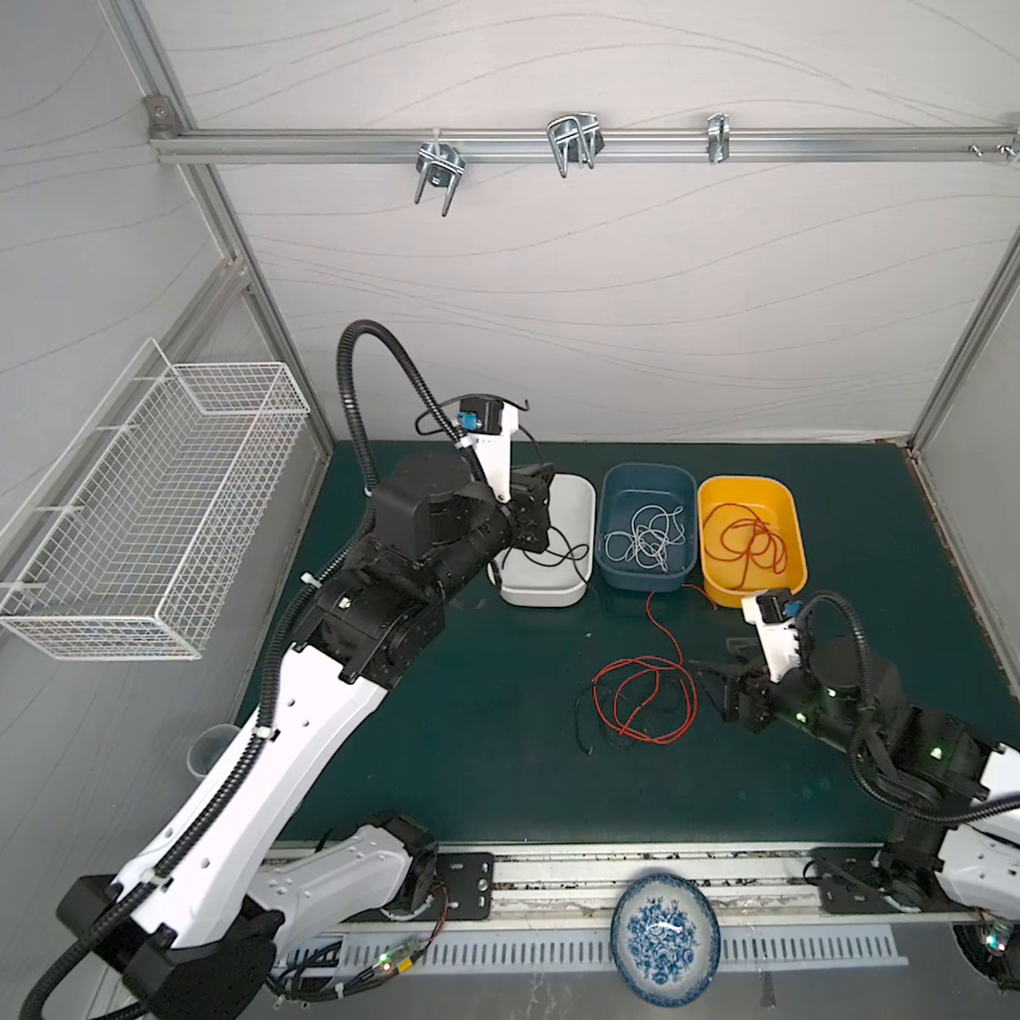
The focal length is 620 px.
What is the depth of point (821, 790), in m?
0.83
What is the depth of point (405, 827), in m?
0.68
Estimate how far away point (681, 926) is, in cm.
71.1
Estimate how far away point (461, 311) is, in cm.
103.7
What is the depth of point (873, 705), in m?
0.53
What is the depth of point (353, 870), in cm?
56.5
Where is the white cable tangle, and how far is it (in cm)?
(653, 527), 106.7 cm
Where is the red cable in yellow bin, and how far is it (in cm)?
(732, 530), 110.0 cm
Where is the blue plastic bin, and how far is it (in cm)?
(646, 529), 106.2 cm
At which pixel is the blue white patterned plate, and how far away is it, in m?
(666, 941), 0.709 m
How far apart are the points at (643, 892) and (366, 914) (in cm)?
32.4
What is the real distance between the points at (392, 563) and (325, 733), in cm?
12.6
